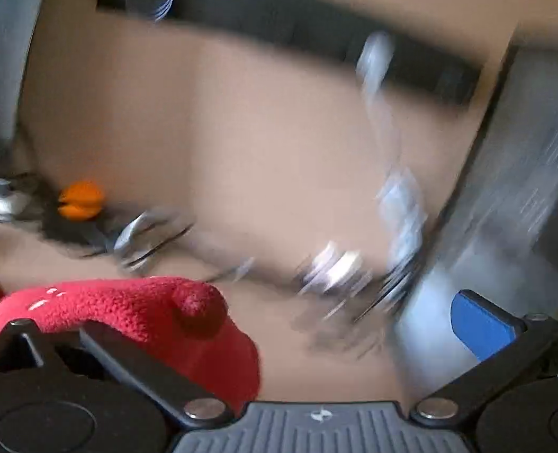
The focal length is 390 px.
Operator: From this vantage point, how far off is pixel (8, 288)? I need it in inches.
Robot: About 14.5 inches.
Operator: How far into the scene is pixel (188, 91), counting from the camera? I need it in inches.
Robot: About 17.1 inches.
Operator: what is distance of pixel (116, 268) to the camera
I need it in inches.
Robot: About 18.4 inches.
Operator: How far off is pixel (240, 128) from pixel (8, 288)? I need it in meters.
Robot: About 0.324 meters.
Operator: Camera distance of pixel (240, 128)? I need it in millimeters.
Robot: About 449 millimeters.
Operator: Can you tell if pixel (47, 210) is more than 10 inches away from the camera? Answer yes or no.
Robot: Yes.
